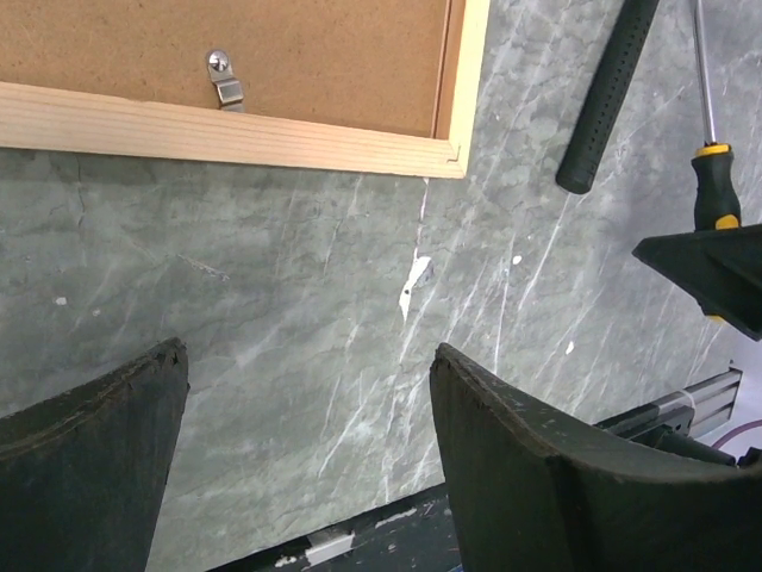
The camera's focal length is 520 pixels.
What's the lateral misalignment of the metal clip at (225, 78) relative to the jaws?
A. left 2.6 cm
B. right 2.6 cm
A.
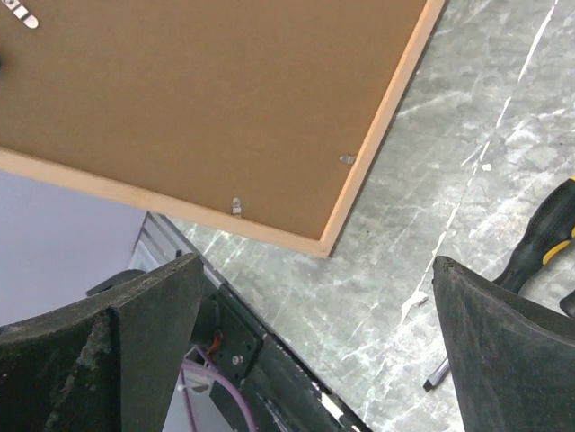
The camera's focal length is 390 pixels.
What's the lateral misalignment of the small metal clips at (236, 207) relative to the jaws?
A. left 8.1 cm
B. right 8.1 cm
A.
